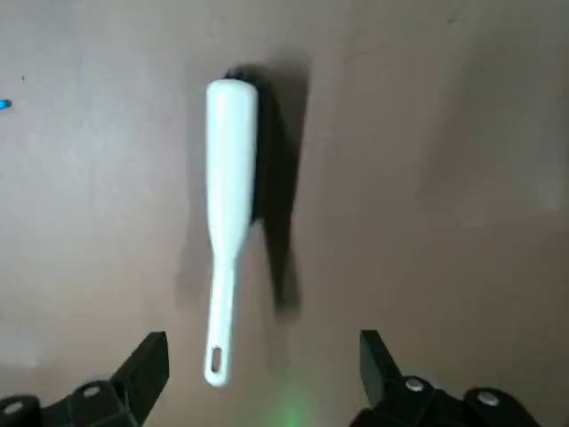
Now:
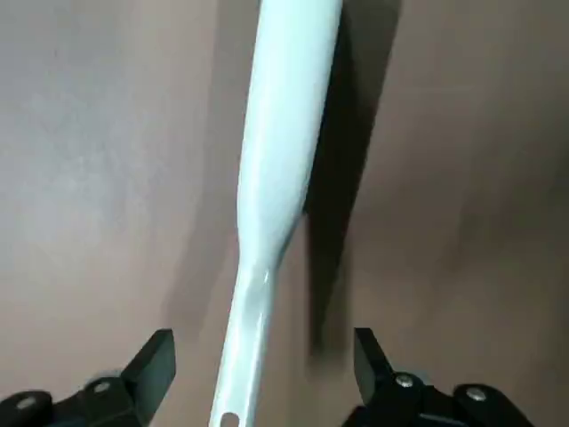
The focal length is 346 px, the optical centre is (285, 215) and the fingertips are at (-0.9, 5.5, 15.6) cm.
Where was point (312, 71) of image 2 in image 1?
[243, 154]
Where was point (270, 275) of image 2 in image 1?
[234, 273]
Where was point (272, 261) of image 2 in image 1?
[234, 264]
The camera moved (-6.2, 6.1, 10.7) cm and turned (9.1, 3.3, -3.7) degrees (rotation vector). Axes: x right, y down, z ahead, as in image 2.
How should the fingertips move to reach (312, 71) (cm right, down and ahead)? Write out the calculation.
In image 1: (243, 154)
Lens distortion: small
Corrected for the turn = (243, 154) rotated by (-9.1, -3.3, 3.7) degrees = (226, 206)
Parallax in y = 206 - 71 = 135 px
Pixels from centre = 206 - 215 = -9 px
Depth = (focal length * move down - pixels from centre * move ahead) / parallax = (346 * 6.1 - (-9) * 10.7) / 135 = (2110.6 - (-96.3)) / 135 = 2206.9 / 135 = 16.3 cm
Right of the camera = (x - centre x) * depth / focal length = (312 - 285) * 16.3 / 346 = 1.3 cm
Down from the camera = (y - centre y) * depth / focal length = (71 - 215) * 16.3 / 346 = -6.8 cm
Offset = (right, down, depth) - fingertips = (1.3, -6.8, 16.3) - (-0.9, 5.5, 15.6) = (2.2, -12.3, 0.7) cm
Between the fingers? no
